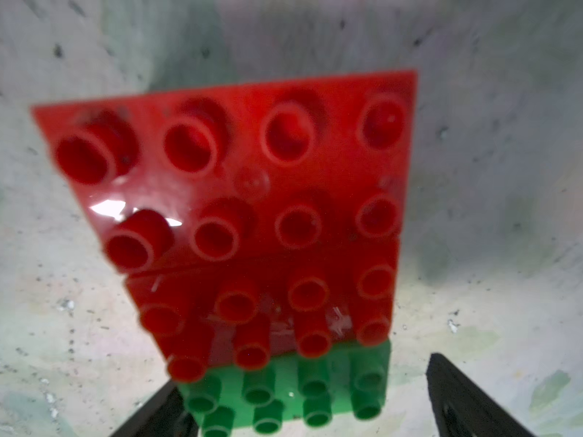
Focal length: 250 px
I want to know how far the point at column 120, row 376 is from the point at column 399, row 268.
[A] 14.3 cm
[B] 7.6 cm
A
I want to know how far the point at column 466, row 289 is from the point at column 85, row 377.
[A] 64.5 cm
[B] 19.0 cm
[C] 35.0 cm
B
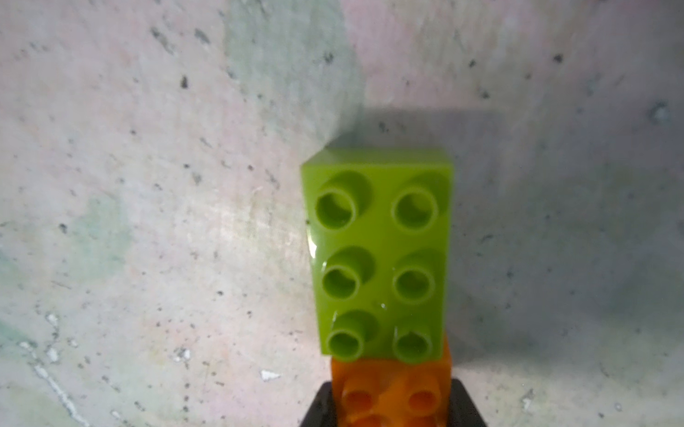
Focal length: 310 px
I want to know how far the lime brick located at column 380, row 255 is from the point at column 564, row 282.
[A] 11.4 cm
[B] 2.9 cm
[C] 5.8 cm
C
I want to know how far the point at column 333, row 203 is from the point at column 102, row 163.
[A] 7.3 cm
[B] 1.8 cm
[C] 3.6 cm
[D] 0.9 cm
A
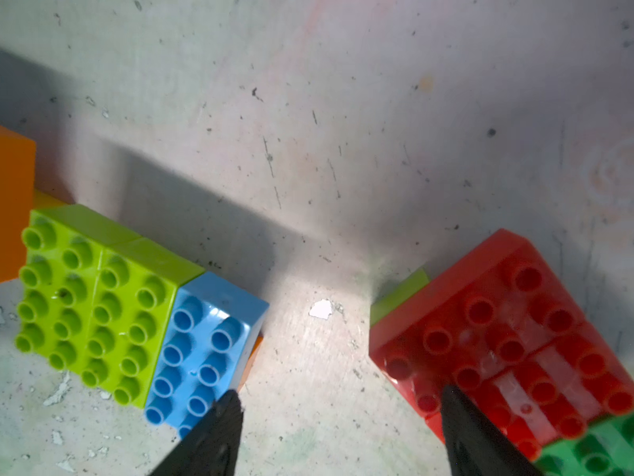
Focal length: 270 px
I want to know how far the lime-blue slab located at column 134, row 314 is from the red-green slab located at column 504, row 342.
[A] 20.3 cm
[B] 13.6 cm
B
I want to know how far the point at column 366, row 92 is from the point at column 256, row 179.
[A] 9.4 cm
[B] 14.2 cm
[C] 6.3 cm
C
